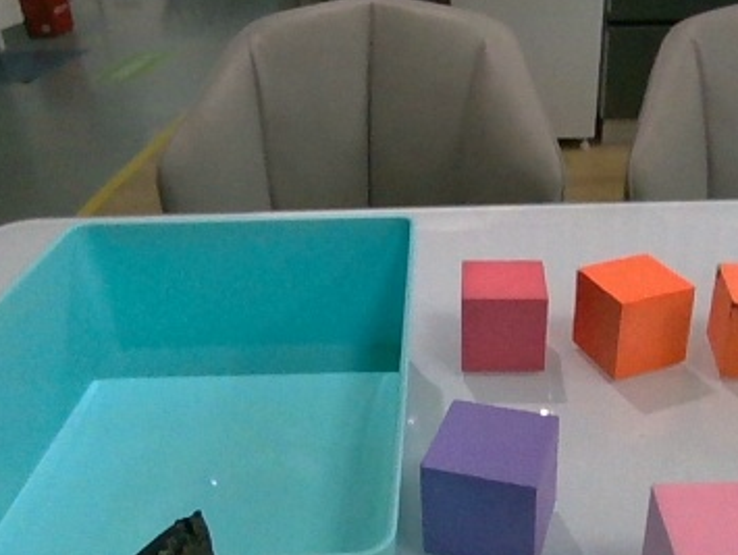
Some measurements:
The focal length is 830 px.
distance camera to the spot at pixel [144, 258]: 596 mm
distance camera to the spot at pixel [651, 516]: 367 mm
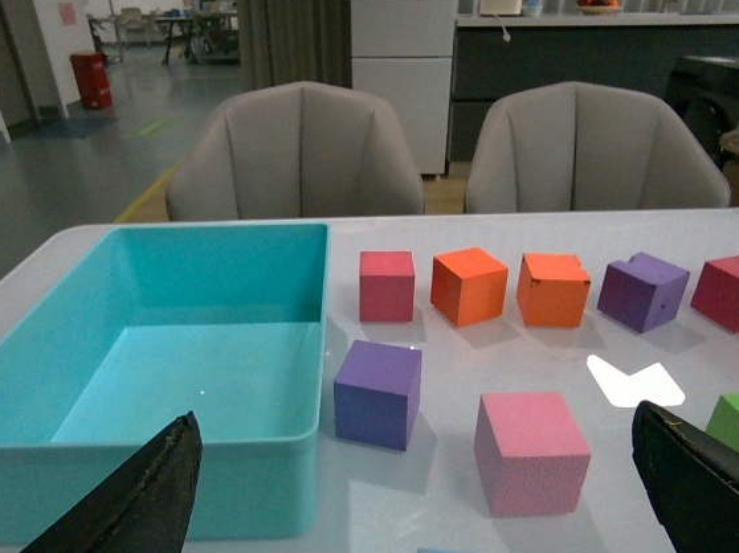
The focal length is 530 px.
distance camera to the spot at pixel [674, 191]: 974 mm
distance camera to the spot at pixel [339, 515]: 367 mm
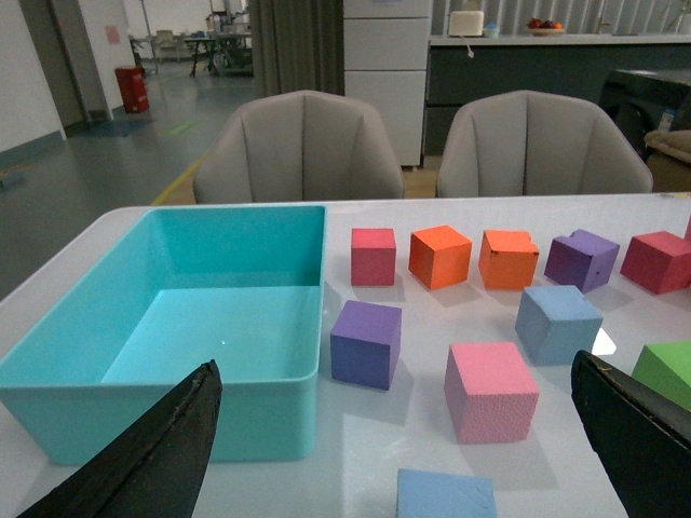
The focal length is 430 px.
distance camera to the spot at pixel [637, 175]: 917 mm
distance camera to the spot at pixel [226, 356]: 471 mm
